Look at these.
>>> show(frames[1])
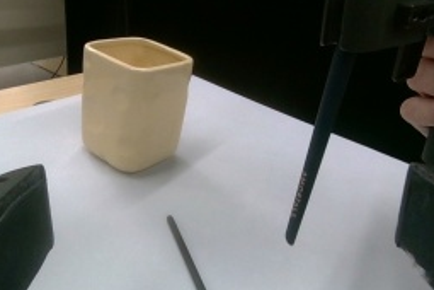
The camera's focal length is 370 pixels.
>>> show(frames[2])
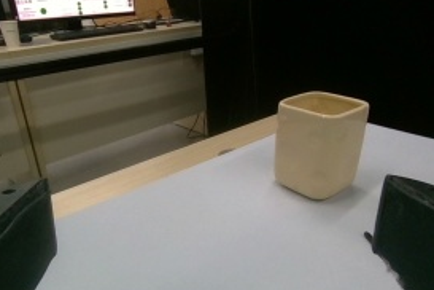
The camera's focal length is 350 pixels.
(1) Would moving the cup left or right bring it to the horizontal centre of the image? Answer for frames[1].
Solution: right
